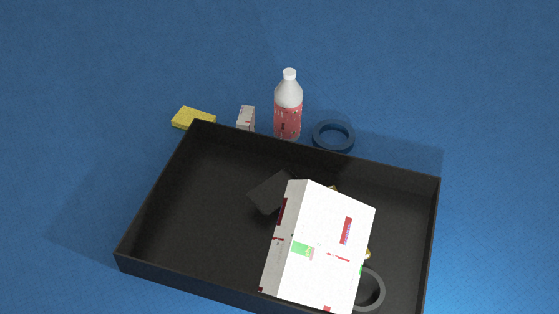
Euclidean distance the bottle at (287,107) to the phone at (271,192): 20.9 cm
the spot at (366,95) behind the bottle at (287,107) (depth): 22.0 cm
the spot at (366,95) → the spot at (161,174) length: 62.4 cm
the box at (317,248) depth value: 91.1 cm
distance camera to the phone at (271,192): 117.0 cm
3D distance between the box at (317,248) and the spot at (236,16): 101.6 cm
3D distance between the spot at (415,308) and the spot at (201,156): 61.1 cm
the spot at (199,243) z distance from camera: 111.7 cm
